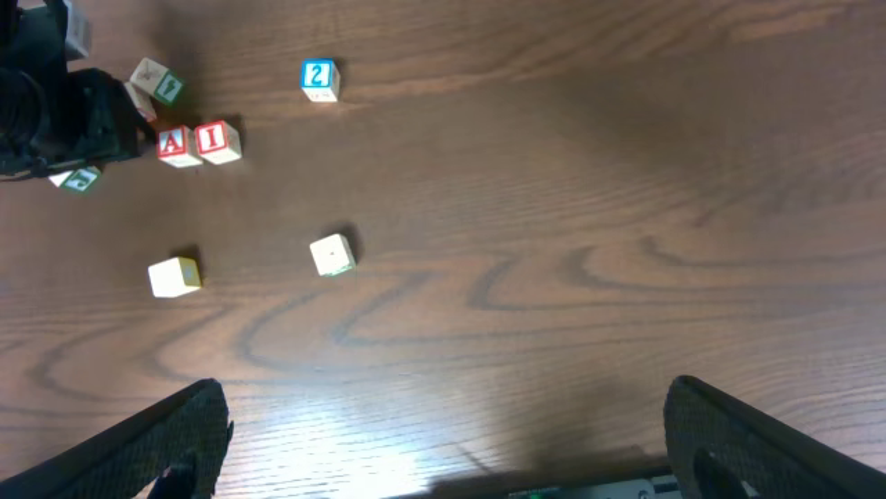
Operator: Does the cube near column 321, row 78 surpass 2 cm in width? Write 1 for yes and 0 for no.
Robot: 1
Operator: If you stretched a string from the green-edged block near column 168, row 92 straight to the cube near column 321, row 78, how long would it be (cm)?
Robot: 16.9 cm
